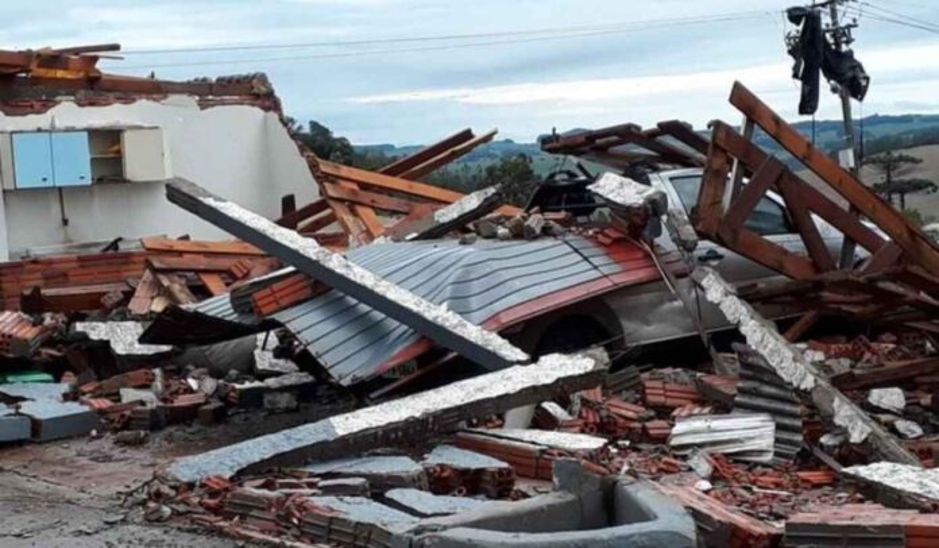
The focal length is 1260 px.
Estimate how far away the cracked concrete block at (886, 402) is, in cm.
942.2
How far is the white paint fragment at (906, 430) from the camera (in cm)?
897.7
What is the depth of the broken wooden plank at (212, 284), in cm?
1499.6
